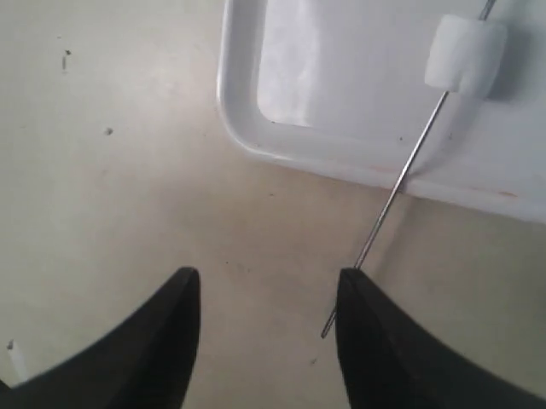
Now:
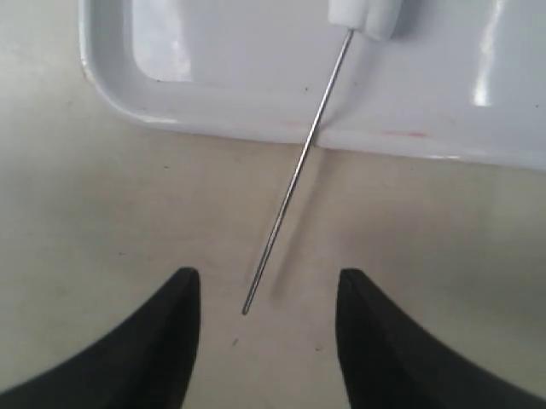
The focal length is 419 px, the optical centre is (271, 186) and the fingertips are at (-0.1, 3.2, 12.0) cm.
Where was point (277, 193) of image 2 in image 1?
[363, 232]
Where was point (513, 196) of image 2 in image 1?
out of view
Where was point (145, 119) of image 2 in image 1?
[259, 154]
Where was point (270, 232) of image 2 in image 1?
[354, 264]
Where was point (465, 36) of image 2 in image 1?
out of view
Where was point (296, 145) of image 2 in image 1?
[385, 190]
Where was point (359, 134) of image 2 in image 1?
[446, 186]
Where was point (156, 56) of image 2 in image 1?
[274, 102]
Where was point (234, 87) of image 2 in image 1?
[337, 132]
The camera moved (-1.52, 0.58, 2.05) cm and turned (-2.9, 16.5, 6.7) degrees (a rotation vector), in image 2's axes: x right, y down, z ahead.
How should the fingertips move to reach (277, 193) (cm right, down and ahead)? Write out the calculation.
Match in image 1: (363, 232)
Lens distortion: small
Without the rotation = (363, 232) rotated by (2.9, -16.5, -6.7) degrees = (244, 206)
Disparity in x = 244 − 277 = -33 px
Pixels from centre = 244 − 271 = -27 px
Depth = (focal length × move right − pixels from centre × move ahead) ÷ disparity = (419 × (-1.52) − (-27) × 2.05) ÷ (-33) = (-636.88 − (-55.35)) ÷ (-33) = -581.53 ÷ (-33) = 17.6 cm
Right of the camera = (x − centre x) × depth ÷ focal length = (277 − 271) × 17.6 ÷ 419 = 0.3 cm
Down from the camera = (y − centre y) × depth ÷ focal length = (193 − 186) × 17.6 ÷ 419 = 0.3 cm
From the fingertips = (right, down, depth) − fingertips = (0.3, 0.3, 17.6) − (-0.1, 3.2, 12.0) = (0.4, -2.9, 5.6) cm
Is that point where the fingertips would close? no
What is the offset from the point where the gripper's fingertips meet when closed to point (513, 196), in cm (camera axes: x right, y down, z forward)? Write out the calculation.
Match in image 1: out of view, so can't triangulate
Depth ≈ 15.8 cm
Right of the camera = (x − centre x) × depth ÷ focal length = (513 − 271) × 15.8 ÷ 419 = 9.1 cm
Down from the camera = (y − centre y) × depth ÷ focal length = (196 − 186) × 15.8 ÷ 419 = 0.4 cm
From the fingertips = (right, down, depth) − fingertips = (9.1, 0.4, 15.8) − (-0.1, 3.2, 12.0) = (9.2, -2.8, 3.8) cm
Is that point where the fingertips would close? no
